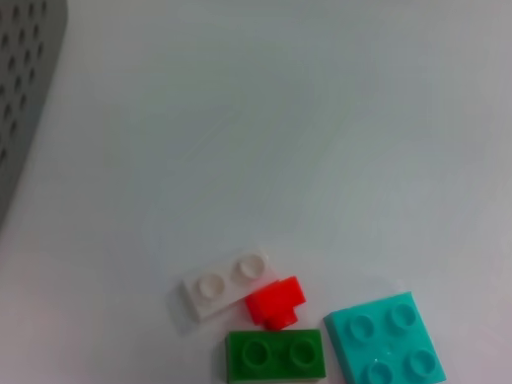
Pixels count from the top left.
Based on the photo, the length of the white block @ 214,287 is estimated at one inch.
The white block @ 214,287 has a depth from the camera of eight inches.
